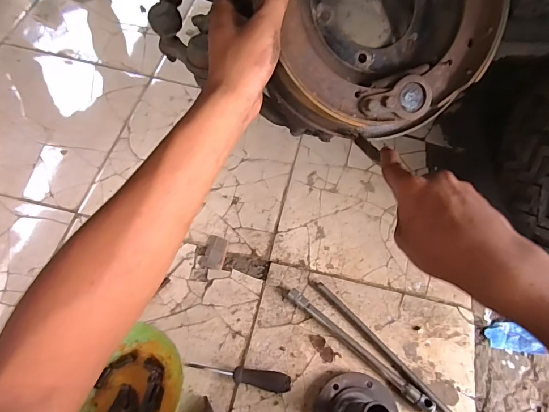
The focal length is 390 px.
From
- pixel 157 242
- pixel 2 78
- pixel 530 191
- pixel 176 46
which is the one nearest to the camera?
pixel 157 242

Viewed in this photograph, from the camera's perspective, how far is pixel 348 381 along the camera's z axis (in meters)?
0.635

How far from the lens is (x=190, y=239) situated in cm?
76.8

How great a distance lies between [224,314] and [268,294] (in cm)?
8.9

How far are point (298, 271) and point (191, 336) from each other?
0.751ft

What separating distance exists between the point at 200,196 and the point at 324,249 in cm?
49.3

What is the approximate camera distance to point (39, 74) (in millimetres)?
932

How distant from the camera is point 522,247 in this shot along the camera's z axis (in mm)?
263

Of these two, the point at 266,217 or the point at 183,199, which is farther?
the point at 266,217

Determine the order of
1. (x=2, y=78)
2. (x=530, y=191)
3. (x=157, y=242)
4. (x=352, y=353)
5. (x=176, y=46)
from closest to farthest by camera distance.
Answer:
1. (x=157, y=242)
2. (x=176, y=46)
3. (x=352, y=353)
4. (x=530, y=191)
5. (x=2, y=78)

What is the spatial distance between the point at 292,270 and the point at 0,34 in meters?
0.975

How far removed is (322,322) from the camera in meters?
0.694

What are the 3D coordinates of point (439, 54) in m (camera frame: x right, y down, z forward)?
(0.175, -0.160, 0.409)

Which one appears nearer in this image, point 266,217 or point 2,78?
point 266,217

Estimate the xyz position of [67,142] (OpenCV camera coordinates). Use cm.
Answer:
(-45.7, -14.0, 86.1)

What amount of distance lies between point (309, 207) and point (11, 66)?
779 millimetres

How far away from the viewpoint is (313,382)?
640 mm

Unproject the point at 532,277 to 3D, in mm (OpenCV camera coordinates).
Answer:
(169, 47, 250)

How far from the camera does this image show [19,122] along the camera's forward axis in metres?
0.851

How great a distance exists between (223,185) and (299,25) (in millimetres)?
505

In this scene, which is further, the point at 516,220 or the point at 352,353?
the point at 516,220

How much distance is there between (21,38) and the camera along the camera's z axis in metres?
1.035

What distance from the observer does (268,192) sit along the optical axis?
32.68 inches
